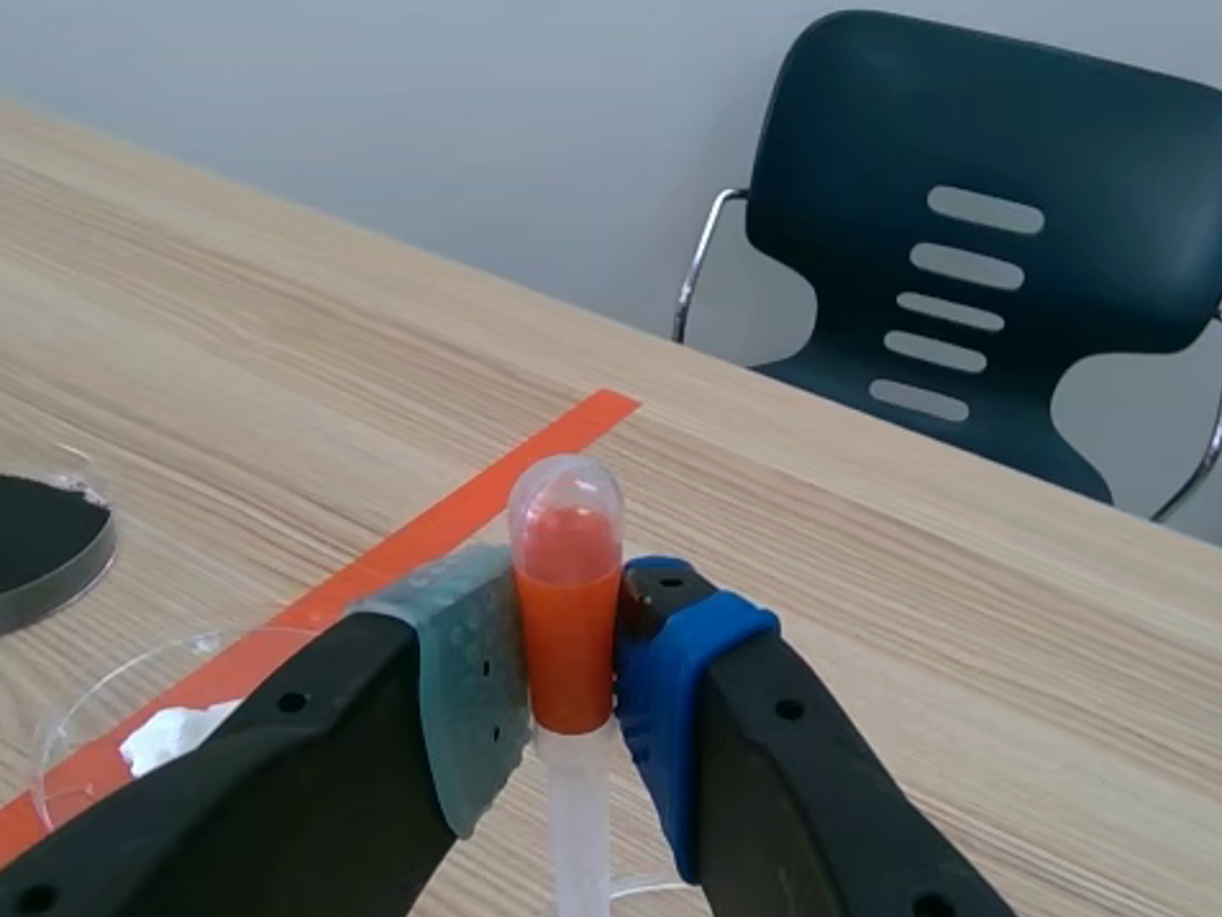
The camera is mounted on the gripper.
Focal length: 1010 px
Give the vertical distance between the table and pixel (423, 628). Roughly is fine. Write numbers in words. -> one hundred forty-seven millimetres
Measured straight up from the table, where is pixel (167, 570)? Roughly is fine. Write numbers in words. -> zero millimetres
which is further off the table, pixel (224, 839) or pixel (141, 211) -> pixel (224, 839)
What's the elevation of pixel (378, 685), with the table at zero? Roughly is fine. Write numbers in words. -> one hundred forty-seven millimetres
